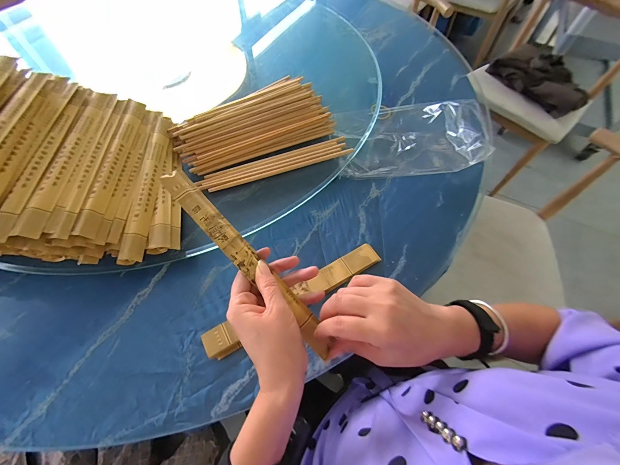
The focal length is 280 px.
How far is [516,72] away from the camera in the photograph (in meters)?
1.10

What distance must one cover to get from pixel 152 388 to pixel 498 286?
0.79 m

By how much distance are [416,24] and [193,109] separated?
1.39m

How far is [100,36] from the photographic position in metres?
1.41

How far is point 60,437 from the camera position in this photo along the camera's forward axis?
1.041 ft

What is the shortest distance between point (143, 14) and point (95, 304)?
1.69m

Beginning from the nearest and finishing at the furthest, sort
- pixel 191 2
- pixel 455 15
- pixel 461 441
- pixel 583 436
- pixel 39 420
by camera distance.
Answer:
pixel 583 436 → pixel 461 441 → pixel 39 420 → pixel 191 2 → pixel 455 15

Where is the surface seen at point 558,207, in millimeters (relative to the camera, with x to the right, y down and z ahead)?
(693, -69, 786)

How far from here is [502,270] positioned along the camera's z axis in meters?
0.76

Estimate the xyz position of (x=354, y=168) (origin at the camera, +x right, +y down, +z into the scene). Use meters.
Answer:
(0.080, -0.116, 0.510)

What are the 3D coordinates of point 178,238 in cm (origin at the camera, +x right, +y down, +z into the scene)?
(-18.8, 0.9, 40.5)

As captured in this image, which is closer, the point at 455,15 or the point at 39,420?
the point at 39,420

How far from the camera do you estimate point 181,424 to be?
33.0 cm

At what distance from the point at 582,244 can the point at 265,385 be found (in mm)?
1725

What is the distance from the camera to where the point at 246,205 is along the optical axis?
479mm

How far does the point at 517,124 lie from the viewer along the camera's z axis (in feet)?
3.55

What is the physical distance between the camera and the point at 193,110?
173.5 centimetres

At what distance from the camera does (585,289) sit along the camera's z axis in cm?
112.4

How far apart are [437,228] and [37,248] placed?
0.55 meters

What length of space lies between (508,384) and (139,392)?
0.39 metres

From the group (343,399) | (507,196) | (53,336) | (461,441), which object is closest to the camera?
(461,441)

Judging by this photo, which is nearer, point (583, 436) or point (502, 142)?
point (583, 436)

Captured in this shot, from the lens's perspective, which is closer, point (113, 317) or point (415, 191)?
point (113, 317)
